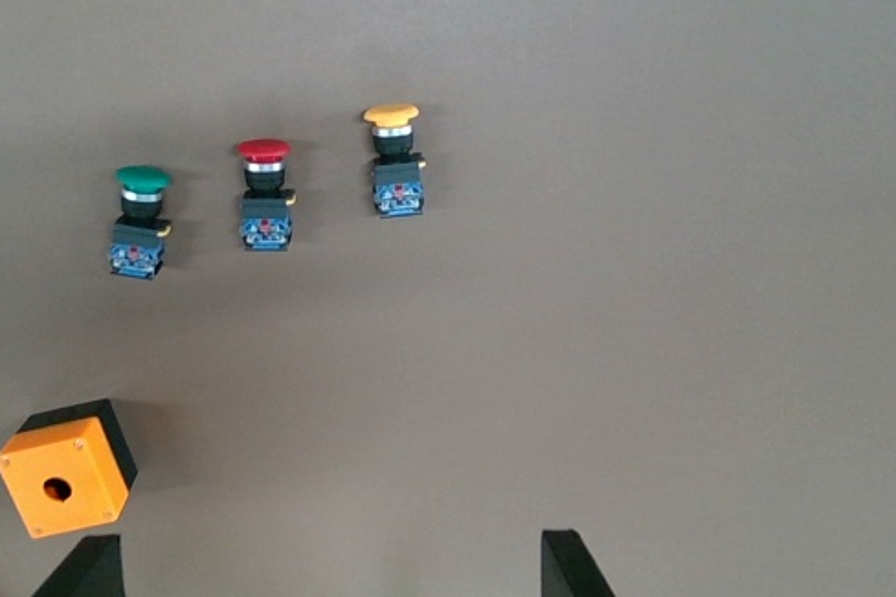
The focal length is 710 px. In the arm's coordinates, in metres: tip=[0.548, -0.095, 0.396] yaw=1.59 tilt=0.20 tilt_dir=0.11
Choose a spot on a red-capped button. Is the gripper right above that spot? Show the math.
Red-capped button: at (257, 149)
Spot straight below the gripper: (348, 199)
Error right in the picture: about -0.063 m
Error up in the picture: about 0.043 m
Picture right, in the arm's axes = (cos(yaw), sin(yaw)) = (cos(1.59), sin(1.59)) = (-0.019, 1.000)
Picture up, in the arm's axes = (-sin(yaw), cos(yaw)) = (-1.000, -0.019)
Move = error right * picture right + error up * picture up = -0.063 * (-0.019, 1.000) + 0.043 * (-1.000, -0.019) = (-0.042, -0.064) m
Target = tip + move = (0.548, -0.095) + (-0.042, -0.064) = (0.506, -0.159) m
Length of the move = sqrt((-0.042)^2 + (-0.064)^2) = 0.077 m
Lined up (within 0.02 m)? 0.077 >= 0.02, so no
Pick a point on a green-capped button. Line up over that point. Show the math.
Green-capped button: at (144, 180)
Spot straight below the gripper: (348, 199)
Error right in the picture: about -0.146 m
Error up in the picture: about 0.022 m
Picture right, in the arm's axes = (cos(yaw), sin(yaw)) = (cos(1.59), sin(1.59)) = (-0.019, 1.000)
Picture up, in the arm's axes = (-sin(yaw), cos(yaw)) = (-1.000, -0.019)
Move = error right * picture right + error up * picture up = -0.146 * (-0.019, 1.000) + 0.022 * (-1.000, -0.019) = (-0.019, -0.146) m
Target = tip + move = (0.548, -0.095) + (-0.019, -0.146) = (0.529, -0.241) m
Length of the move = sqrt((-0.019)^2 + (-0.146)^2) = 0.147 m
Lined up before the move (within 0.02 m)? 0.147 >= 0.02, so no
